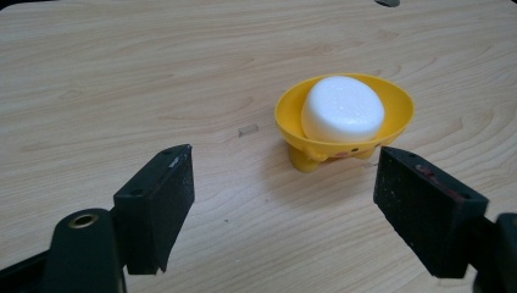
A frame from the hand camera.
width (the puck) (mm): 65
